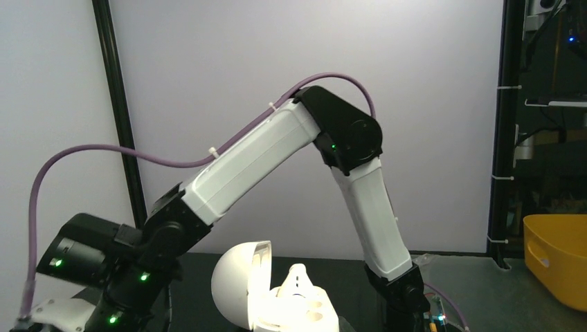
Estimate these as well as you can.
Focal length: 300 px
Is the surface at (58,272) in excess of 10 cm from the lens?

Yes.

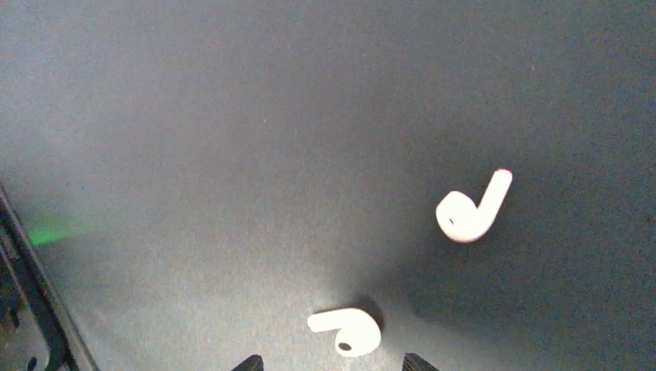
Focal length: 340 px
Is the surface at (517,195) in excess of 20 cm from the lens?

No.

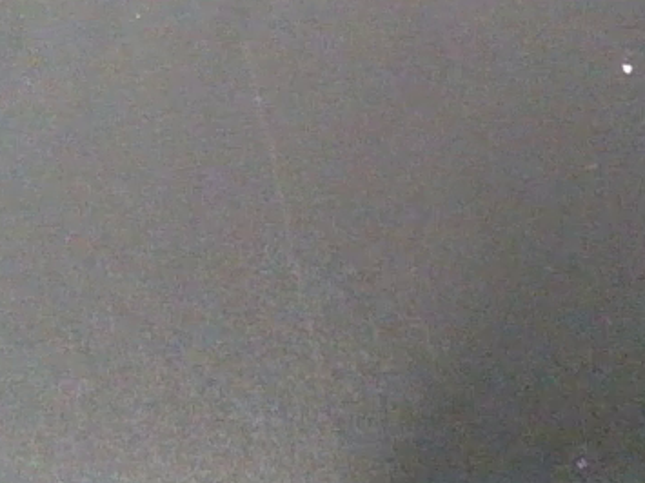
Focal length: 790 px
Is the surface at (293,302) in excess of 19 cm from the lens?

No.

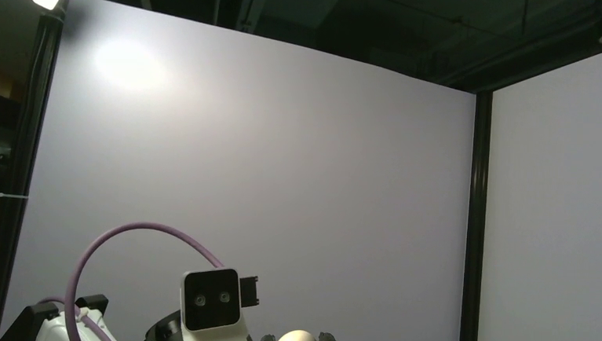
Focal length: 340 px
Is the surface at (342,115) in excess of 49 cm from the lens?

Yes.

